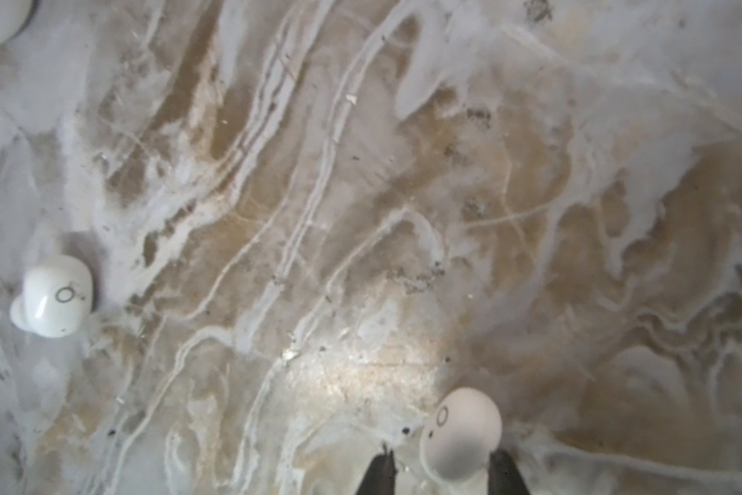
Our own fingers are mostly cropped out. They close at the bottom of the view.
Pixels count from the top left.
wrist cam up-down from the gripper axis to the white earbud near <52, 306> (cm; positive means up):
1.0
hand lateral shift for the white earbud near <52, 306> (cm; positive means right):
-10.3
fingertip approach distance the white earbud near <52, 306> (cm):
4.1
